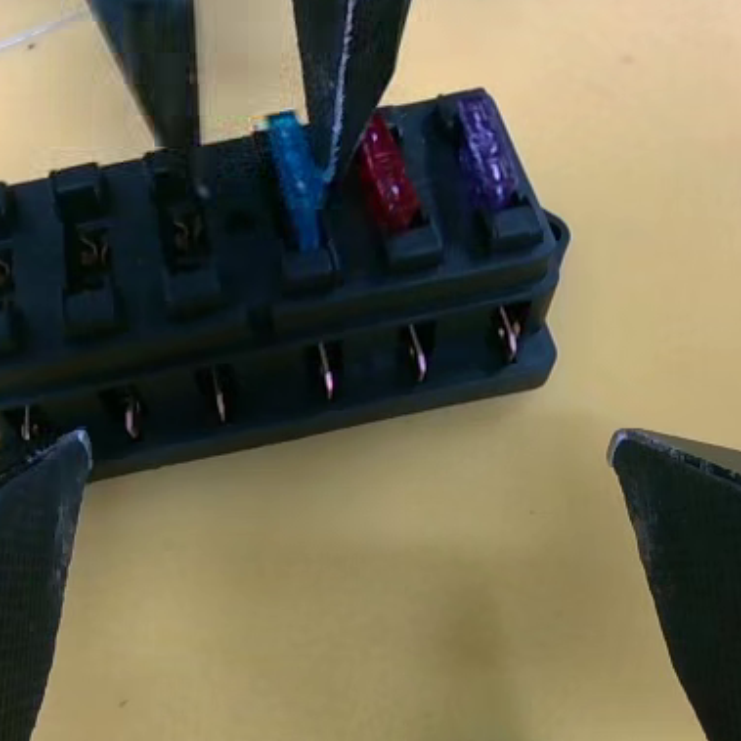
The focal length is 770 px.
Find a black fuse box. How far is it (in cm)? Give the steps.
Pixel: (133, 307)
Edges: (220, 143), (281, 438)
Size in the image = sqrt((281 - 220)**2 + (438 - 143)**2) = 301 px
True size ~ 4.8 cm
Distance from the camera = focal length * true size / size in the image = 770 * 4.8 / 301 = 12.3 cm
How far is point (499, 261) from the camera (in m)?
0.113
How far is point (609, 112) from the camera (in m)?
0.163
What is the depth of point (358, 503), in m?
0.131
